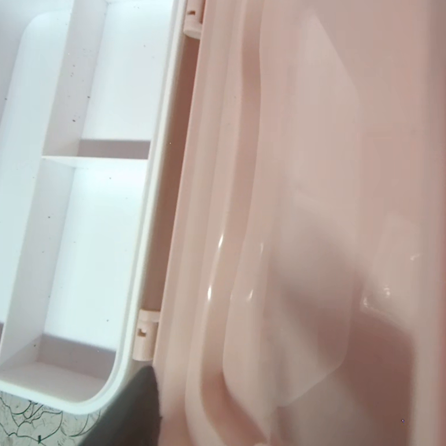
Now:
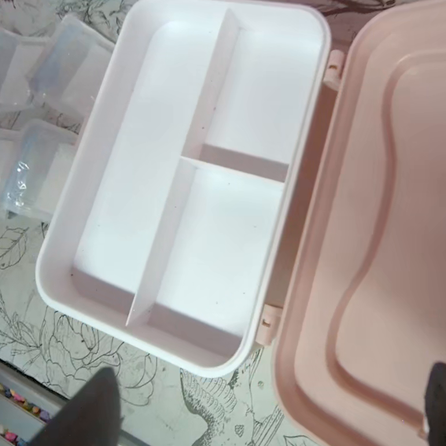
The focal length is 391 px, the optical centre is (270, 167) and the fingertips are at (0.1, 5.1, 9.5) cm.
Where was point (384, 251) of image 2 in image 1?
[259, 214]
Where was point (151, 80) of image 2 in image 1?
[22, 83]
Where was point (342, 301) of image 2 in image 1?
[219, 287]
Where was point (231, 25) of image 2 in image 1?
out of view
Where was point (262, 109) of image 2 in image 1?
[134, 85]
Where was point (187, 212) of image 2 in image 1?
[68, 220]
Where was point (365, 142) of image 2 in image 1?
[231, 87]
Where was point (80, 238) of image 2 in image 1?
out of view
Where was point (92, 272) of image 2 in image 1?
out of view
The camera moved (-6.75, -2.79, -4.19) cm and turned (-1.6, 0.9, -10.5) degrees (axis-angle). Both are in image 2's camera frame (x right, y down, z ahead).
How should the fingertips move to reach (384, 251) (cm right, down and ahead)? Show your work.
Same point in image 1: (259, 214)
Lens distortion: small
Without the rotation = (259, 214) rotated by (1.6, -0.9, 10.5) degrees = (246, 200)
Parallax in x = 246 − 384 = -138 px
Pixels from centre = 246 − 270 = -24 px
Depth = (focal length × move right − pixels from centre × move ahead) ÷ parallax = (391 × (-6.75) − (-24) × (-4.19)) ÷ (-138) = (-2639.25 − 100.56) ÷ (-138) = -2739.81 ÷ (-138) = 19.9 cm
Right of the camera ≈ 5.8 cm
Down from the camera ≈ 4.0 cm
Offset = (right, down, depth) − fingertips = (5.8, 4.0, 19.9) − (0.1, 5.1, 9.5) = (5.7, -1.1, 10.4) cm
Would the fingertips close on that exact spot? no
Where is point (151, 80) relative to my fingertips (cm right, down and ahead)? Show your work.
Same point in image 1: (22, 83)
Lens distortion: small
Without the rotation = (22, 83) rotated by (1.6, -0.9, 10.5) degrees = (32, 25)
Parallax in x = 32 − 151 = -119 px
Pixels from centre = 32 − 270 = -238 px
Depth = (focal length × move right − pixels from centre × move ahead) ÷ parallax = (391 × (-6.75) − (-238) × (-4.19)) ÷ (-119) = (-2639.25 − 997.22) ÷ (-119) = -3636.47 ÷ (-119) = 30.6 cm
Right of the camera ≈ -9.3 cm
Down from the camera ≈ -6.4 cm
Offset = (right, down, depth) − fingertips = (-9.3, -6.4, 30.6) − (0.1, 5.1, 9.5) = (-9.4, -11.5, 21.1) cm
Would the fingertips close on that exact spot? no
